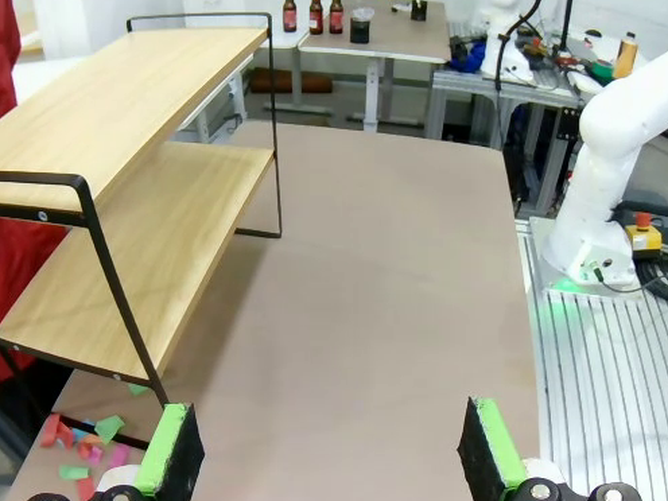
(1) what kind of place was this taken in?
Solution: A robotics lab or workshop
(2) Give me the range from the camera to the surface at [446, 260]. Give it in centimetres. Roughly is fine. Say it as you would aloud.
Solution: Seventy-six centimetres.
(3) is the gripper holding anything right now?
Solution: No, it's empty.
(4) Give me the range from the camera to the surface at [30, 235]. Give it in centimetres. Roughly is fine. Say it as you would aloud.
Solution: Sixty-four centimetres.
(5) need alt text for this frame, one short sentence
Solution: A gripper's view of a mostly bare tabletop with a two-tier wooden shelf on the left and a white robot arm on the right.
(6) Determine whether the shelf near [108, 194] is positioned farther from the camera than the scraps near [82, 442]. True or false?
Solution: False.
(7) distance from the shelf near [108, 194] to the scraps near [82, 442] in centimetres? Roughly is fine. Say it as you would aloud.
Solution: Thirty-six centimetres.
